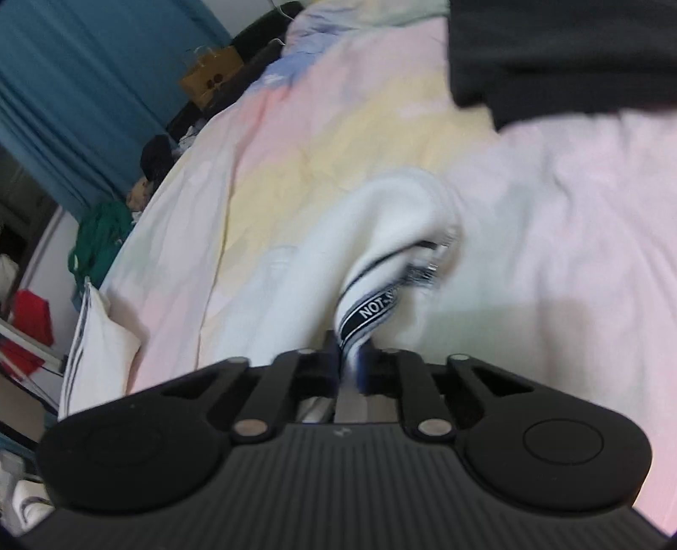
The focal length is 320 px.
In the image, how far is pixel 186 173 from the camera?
51.8 centimetres

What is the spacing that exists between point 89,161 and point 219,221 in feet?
4.569

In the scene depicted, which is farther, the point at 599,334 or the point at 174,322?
the point at 174,322

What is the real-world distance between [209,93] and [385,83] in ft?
4.368

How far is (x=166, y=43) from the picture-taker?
118.4cm

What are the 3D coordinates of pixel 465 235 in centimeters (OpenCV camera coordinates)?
(8.7, -2.7, 20.6)

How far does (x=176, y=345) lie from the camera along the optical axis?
12.16 inches

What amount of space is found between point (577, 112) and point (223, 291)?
1.222 ft

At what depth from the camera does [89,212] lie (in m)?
1.182

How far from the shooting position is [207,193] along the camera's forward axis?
44.0cm

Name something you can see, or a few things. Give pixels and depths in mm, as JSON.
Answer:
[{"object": "pink bedsheet", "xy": [572, 237], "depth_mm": 157}]

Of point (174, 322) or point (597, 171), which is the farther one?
point (174, 322)

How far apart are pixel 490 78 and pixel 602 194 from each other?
147 millimetres

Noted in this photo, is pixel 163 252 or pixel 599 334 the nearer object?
pixel 599 334

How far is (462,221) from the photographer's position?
0.212 meters

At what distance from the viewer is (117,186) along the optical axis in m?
1.269

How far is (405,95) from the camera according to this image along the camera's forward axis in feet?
1.007

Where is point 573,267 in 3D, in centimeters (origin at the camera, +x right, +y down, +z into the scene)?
(13.9, -0.3, 15.0)
